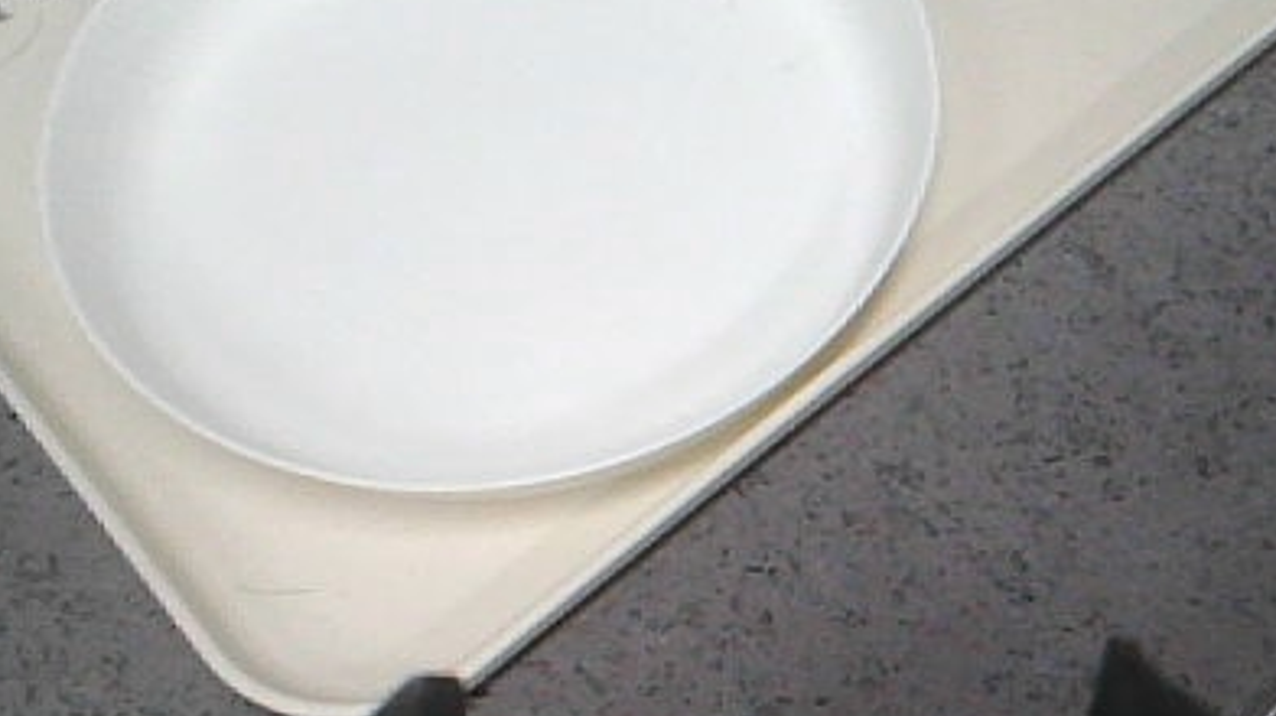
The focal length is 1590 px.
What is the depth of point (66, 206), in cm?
32.5
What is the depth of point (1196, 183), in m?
0.340
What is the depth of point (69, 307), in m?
0.334
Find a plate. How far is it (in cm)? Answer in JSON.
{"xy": [486, 148], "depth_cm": 34.8}
